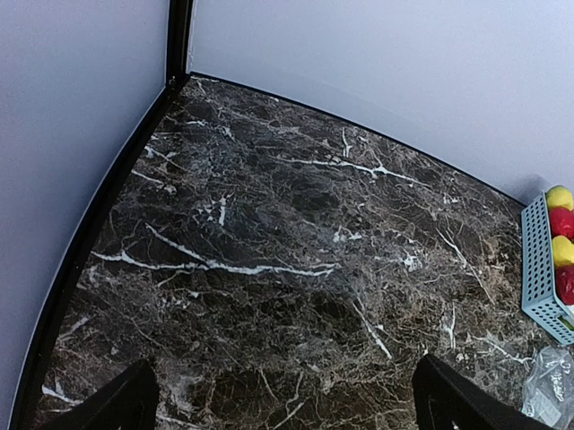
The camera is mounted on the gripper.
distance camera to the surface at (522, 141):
48.6 centimeters
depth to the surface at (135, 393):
7.7 centimeters
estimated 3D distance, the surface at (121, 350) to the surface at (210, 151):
27.4 centimeters
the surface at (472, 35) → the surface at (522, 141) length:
27.0 centimeters
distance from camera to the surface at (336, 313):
33.9 centimeters
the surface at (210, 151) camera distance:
40.7 centimeters
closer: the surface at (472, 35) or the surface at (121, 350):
the surface at (121, 350)
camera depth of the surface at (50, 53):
18.8 centimeters
